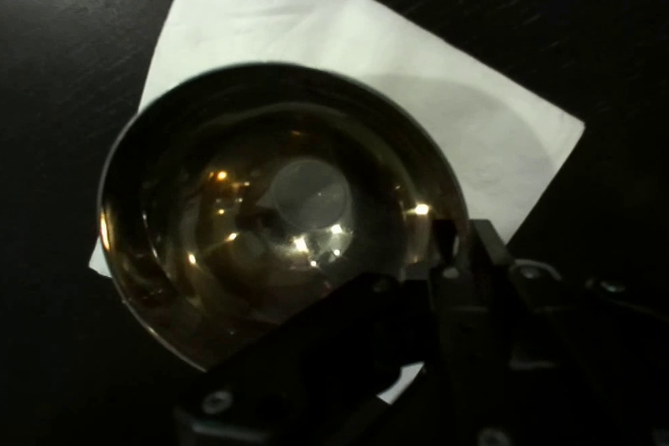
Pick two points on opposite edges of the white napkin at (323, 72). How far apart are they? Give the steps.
Real size: about 17.0 cm
Opposite edges: (168, 17), (566, 158)
Apparent size = sqrt((566 - 168)^2 + (158 - 17)^2) = 422 px
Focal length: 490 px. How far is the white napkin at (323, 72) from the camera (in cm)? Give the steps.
Distance = focal length * real size / apparent size = 490 * 17.0 / 422 = 19.7 cm
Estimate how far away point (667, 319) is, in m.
0.109
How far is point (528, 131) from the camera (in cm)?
20.2
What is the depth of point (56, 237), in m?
0.236
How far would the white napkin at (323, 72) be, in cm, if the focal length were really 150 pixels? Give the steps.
Distance = focal length * real size / apparent size = 150 * 17.0 / 422 = 6.0 cm
